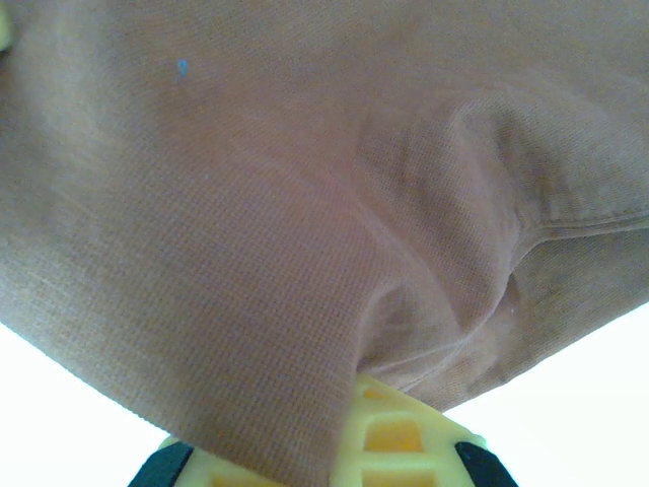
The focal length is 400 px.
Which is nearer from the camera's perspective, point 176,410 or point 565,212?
point 176,410

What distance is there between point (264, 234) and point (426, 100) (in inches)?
2.67

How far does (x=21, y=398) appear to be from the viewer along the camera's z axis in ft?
0.653

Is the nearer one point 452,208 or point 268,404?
point 268,404

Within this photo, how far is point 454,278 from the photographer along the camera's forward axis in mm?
104

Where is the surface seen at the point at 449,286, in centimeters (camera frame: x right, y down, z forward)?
(3.2, 1.0, 10.4)

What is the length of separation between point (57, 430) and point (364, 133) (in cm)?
21.6

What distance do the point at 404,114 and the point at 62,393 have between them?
204 millimetres

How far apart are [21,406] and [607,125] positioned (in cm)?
27.8

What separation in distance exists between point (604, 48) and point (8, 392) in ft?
0.959

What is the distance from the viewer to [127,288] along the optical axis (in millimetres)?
69

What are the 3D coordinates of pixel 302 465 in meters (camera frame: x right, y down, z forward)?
(-0.003, 0.033, 0.061)

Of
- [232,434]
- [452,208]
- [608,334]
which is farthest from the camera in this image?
[608,334]

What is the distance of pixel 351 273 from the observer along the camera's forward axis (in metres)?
0.078

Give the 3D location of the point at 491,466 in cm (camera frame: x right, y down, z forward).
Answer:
(2.6, 3.3, 6.1)

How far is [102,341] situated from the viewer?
0.068 meters

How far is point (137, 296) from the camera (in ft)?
0.226

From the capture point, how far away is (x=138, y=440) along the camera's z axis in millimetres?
198

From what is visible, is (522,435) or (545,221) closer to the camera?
(545,221)

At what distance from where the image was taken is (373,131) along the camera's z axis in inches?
4.29

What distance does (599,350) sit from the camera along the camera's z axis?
0.161m

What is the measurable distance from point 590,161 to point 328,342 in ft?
0.314

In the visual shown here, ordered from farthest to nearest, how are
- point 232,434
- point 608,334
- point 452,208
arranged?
1. point 608,334
2. point 452,208
3. point 232,434
